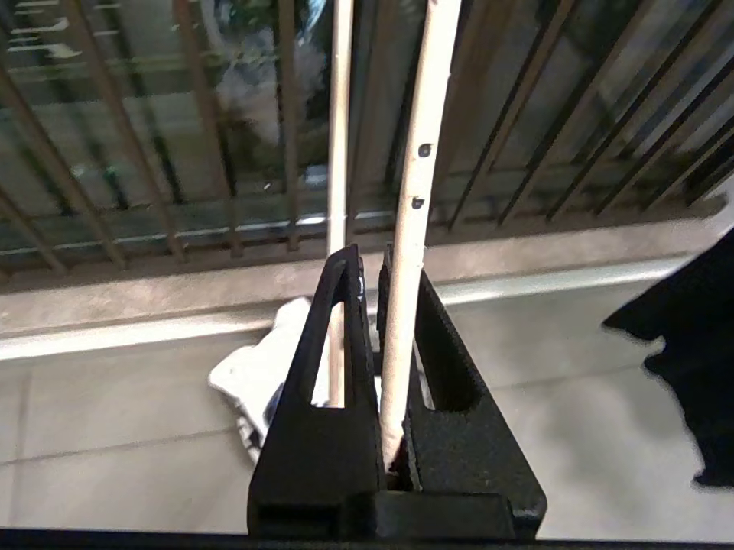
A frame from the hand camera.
Question: Tell me: the spot at pixel (689, 522) or the concrete ledge at pixel (66, 305), which is nearer the camera?
Answer: concrete ledge at pixel (66, 305)

Question: Please estimate how far the concrete ledge at pixel (66, 305) lies from the spot at pixel (556, 297). Use mm. Leave out the unit.
Answer: 1330

Question: Is it the spot at pixel (51, 374) or the spot at pixel (67, 30) that's closer to the camera?
Answer: spot at pixel (67, 30)

